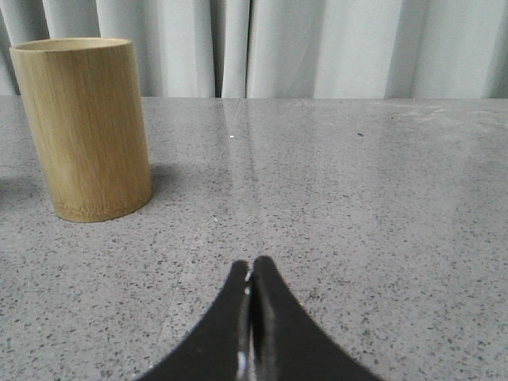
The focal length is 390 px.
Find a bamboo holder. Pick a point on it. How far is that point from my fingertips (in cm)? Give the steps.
Where the fingertips would meet: pixel (261, 288), depth: about 11.7 cm
Bamboo holder: pixel (83, 128), depth: about 27.0 cm
Ahead = object depth - fingertip depth = 27.0 - 11.7 = 15.3 cm
Right of the fingertips: about -11.8 cm
Down from the fingertips: about -6.8 cm
Total distance = sqrt(ahead^2 + right^2 + down^2) = sqrt(15.3^2 + (-11.8)^2 + (-6.8)^2) = 20.5 cm
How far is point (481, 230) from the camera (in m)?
0.292
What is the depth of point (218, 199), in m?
0.339
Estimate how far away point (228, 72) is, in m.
0.659
